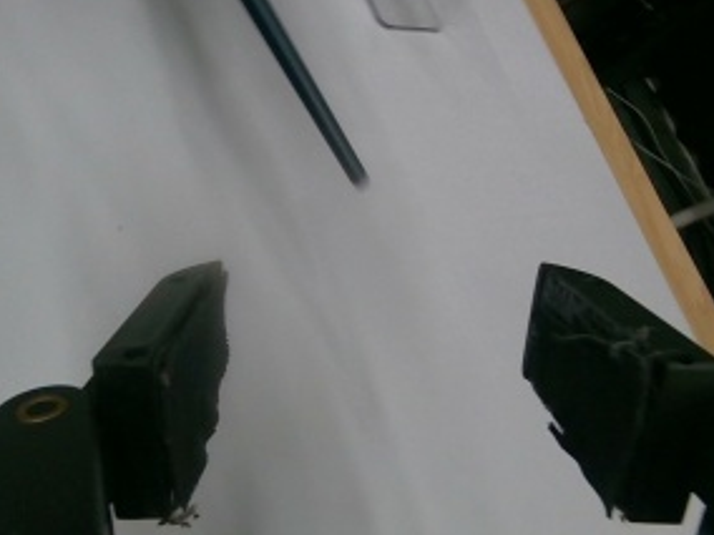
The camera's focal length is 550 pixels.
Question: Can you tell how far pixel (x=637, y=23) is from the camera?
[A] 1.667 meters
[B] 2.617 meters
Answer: A

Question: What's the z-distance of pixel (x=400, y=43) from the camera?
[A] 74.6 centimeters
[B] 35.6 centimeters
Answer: B

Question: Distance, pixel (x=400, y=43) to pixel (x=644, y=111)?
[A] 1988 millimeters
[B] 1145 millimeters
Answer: A

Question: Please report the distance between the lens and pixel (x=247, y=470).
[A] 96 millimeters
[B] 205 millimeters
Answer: B

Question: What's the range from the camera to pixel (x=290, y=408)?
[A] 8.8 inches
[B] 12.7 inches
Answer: A

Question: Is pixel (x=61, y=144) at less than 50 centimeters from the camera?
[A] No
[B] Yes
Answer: B

